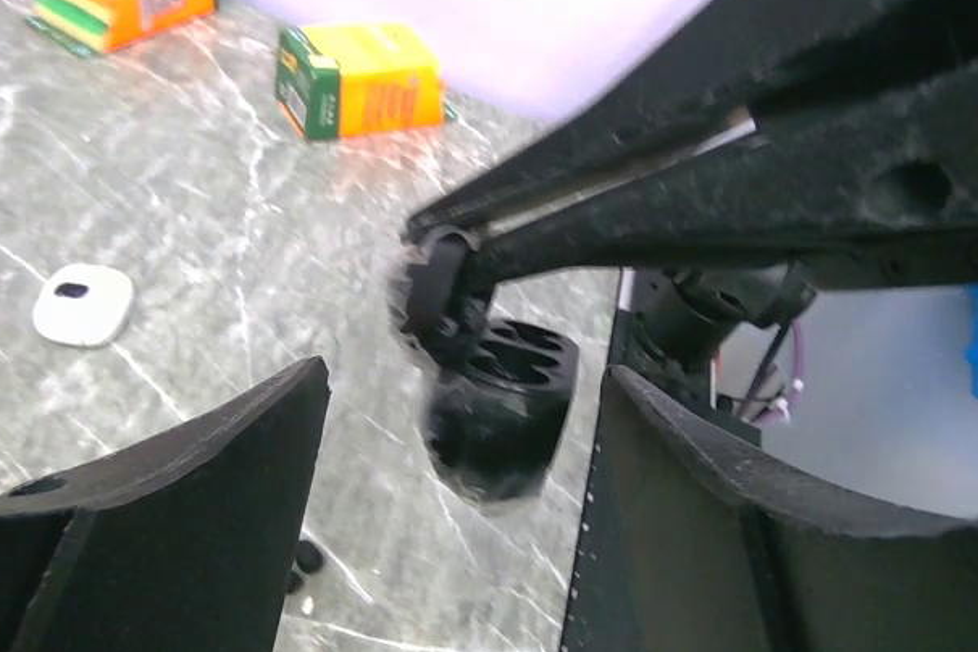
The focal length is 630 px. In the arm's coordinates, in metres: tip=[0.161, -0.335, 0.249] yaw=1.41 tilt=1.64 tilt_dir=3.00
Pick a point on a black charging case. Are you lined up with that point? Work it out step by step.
Black charging case: at (494, 404)
Going straight down, the gripper lands at: (354, 649)
Error right in the image ≈ -0.003 m
Error up in the image ≈ -0.033 m, ignoring height (the point only appears above the landing spot because of the viewpoint)
Image right, in the arm's axes = (cos(yaw), sin(yaw)) = (cos(1.41), sin(1.41)) = (0.160, 0.987)
Image up, in the arm's axes = (-sin(yaw), cos(yaw)) = (-0.987, 0.160)
Move = error right * image right + error up * image up = -0.003 * (0.160, 0.987) + (-0.033) * (-0.987, 0.160) = (0.032, -0.008) m
New position = tip + move = (0.161, -0.335) + (0.032, -0.008) = (0.193, -0.343) m
Length of the move = sqrt(0.032^2 + (-0.008)^2) = 0.033 m
Lined up (within 0.02 m)? 0.033 >= 0.02, so no
